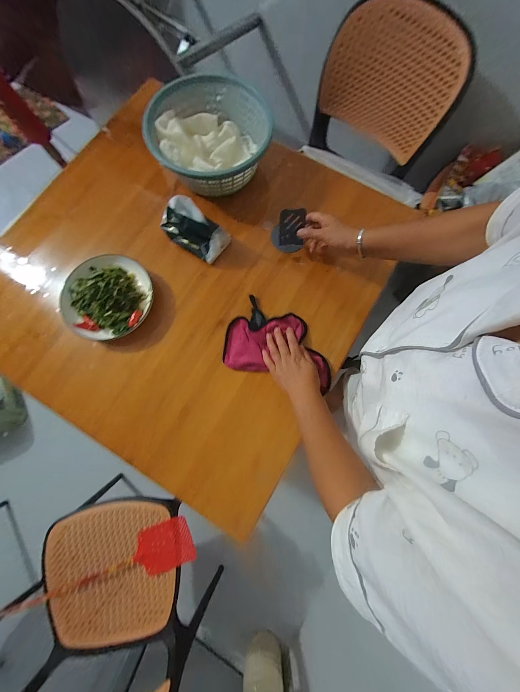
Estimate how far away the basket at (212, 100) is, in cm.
59.8
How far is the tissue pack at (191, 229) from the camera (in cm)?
55.2
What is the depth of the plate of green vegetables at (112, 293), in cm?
54.4
